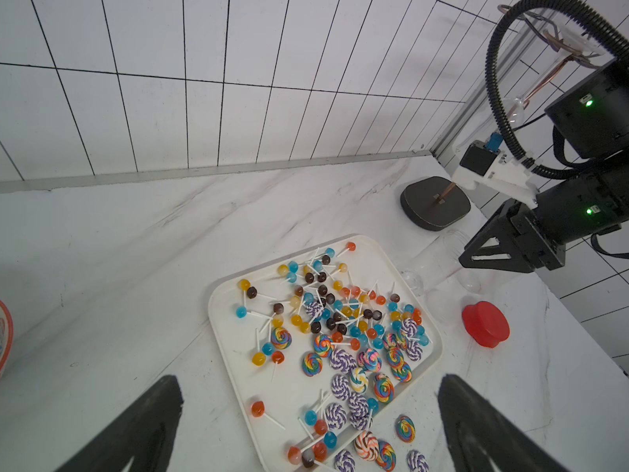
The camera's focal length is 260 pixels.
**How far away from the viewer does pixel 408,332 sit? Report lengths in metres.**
0.408m

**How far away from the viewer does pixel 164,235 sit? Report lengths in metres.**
0.360m

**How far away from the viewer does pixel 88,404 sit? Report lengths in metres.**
0.241m

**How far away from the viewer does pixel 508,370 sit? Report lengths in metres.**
0.448m

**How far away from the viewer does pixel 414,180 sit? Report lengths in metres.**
0.670m

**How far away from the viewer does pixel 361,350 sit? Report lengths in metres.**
0.368m

